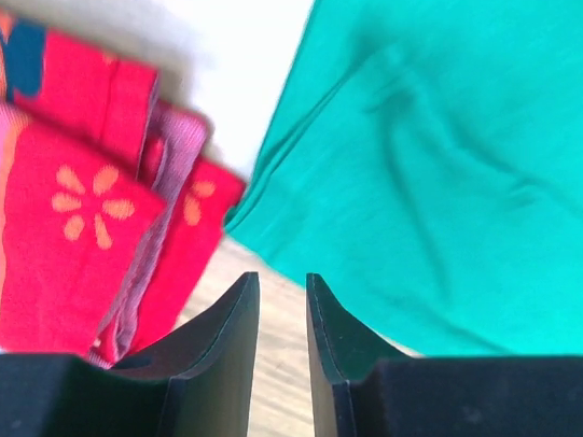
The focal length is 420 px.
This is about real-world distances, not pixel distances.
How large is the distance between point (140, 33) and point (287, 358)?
0.224 m

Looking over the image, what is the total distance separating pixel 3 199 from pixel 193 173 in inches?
3.71

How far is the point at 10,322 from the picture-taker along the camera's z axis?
259mm

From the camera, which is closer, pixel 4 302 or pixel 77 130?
pixel 77 130

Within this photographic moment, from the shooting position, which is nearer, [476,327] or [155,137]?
[155,137]

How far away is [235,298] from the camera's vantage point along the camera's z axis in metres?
0.116

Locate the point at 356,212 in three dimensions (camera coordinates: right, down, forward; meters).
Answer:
(0.037, -0.003, 0.238)

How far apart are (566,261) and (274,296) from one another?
0.575 ft

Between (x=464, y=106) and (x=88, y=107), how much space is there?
185mm

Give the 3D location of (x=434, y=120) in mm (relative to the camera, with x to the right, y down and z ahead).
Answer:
(71, -49, 207)

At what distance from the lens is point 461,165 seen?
0.217 metres

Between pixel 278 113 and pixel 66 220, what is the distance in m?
0.118

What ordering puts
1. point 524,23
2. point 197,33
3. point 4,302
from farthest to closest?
1. point 4,302
2. point 197,33
3. point 524,23

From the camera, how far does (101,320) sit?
0.760 feet

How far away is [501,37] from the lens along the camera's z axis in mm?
198

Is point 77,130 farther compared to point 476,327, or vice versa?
point 476,327

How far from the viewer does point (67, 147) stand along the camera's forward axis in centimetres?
19.7

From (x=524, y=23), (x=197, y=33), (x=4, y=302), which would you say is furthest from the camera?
(x=4, y=302)

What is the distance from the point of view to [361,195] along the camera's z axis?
0.234 m

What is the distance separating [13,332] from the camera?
0.863 feet

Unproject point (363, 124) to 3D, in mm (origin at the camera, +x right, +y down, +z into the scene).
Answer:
(38, -49, 220)

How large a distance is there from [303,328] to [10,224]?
18.2 cm

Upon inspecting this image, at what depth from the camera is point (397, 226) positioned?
9.39 inches
